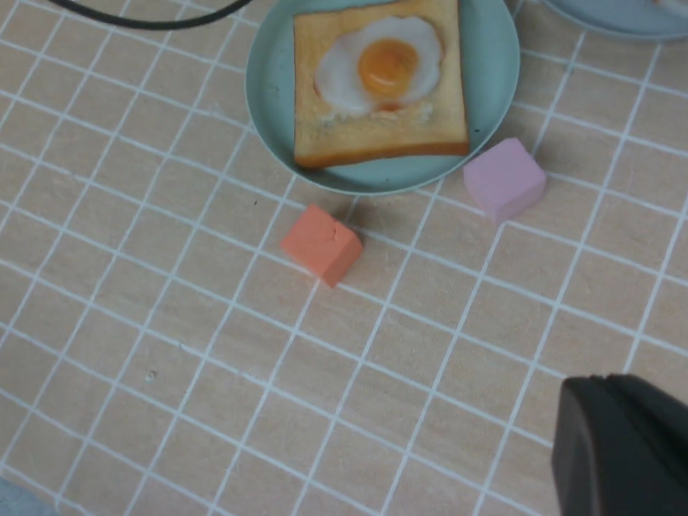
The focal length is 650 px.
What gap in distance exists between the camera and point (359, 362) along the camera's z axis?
407 millimetres

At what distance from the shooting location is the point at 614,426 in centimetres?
8.4

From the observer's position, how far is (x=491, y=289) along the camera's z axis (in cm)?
40.5

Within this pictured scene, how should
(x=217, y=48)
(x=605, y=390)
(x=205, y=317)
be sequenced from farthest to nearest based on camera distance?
(x=217, y=48) > (x=205, y=317) > (x=605, y=390)

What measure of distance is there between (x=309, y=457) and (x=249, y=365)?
71mm

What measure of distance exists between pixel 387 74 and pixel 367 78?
1.4 cm

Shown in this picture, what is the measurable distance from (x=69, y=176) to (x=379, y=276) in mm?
248

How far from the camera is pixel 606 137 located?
0.420 metres

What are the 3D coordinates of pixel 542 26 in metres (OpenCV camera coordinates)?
(0.136, -0.159, 0.451)

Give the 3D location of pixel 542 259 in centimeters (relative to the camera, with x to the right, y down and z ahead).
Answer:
(12.3, 0.1, 40.4)

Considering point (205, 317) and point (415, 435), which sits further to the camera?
point (205, 317)

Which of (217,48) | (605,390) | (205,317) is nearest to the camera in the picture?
(605,390)

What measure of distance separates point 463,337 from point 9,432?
1.013 ft

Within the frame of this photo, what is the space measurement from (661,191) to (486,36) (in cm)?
15.5

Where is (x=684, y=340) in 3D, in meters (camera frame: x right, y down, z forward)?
(0.196, 0.047, 0.376)

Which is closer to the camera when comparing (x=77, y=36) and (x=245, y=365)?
(x=245, y=365)

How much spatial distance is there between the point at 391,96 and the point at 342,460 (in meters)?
0.234

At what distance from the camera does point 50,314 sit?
458mm

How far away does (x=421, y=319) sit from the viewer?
16.04 inches

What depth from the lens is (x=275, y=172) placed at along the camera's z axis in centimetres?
45.7

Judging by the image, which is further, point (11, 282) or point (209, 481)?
point (11, 282)

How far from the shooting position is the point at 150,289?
44.8cm

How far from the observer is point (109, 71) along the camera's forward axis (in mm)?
508
